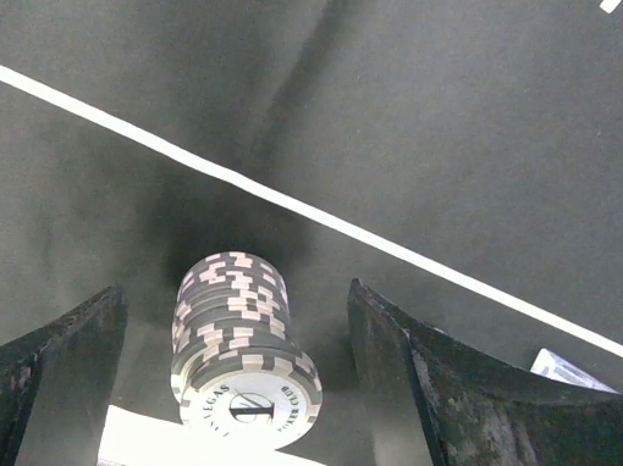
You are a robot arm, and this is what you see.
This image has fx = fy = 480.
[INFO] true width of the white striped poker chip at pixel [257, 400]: 3.9 cm.
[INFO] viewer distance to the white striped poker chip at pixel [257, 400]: 13.4 cm.
